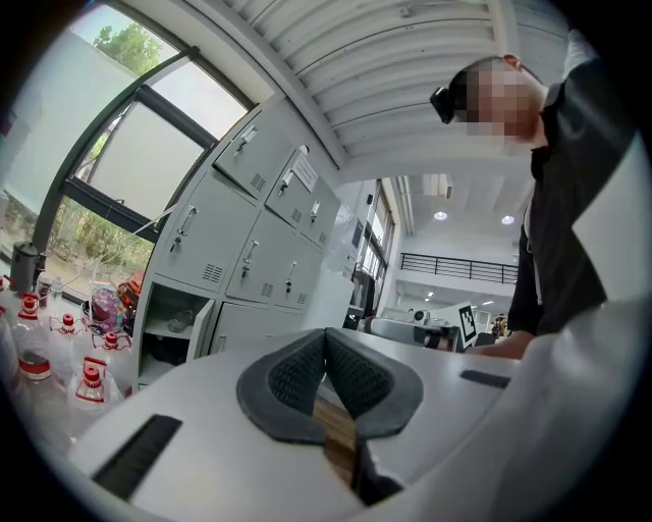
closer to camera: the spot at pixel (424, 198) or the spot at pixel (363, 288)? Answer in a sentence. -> Between the spot at pixel (424, 198) and the spot at pixel (363, 288), the one more in the foreground is the spot at pixel (363, 288).
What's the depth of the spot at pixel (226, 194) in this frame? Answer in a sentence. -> From where the picture was taken, the spot at pixel (226, 194) is about 55cm away.
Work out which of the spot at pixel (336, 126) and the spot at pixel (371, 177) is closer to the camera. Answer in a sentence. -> Checking the spot at pixel (336, 126) against the spot at pixel (371, 177), the one with less depth is the spot at pixel (336, 126).
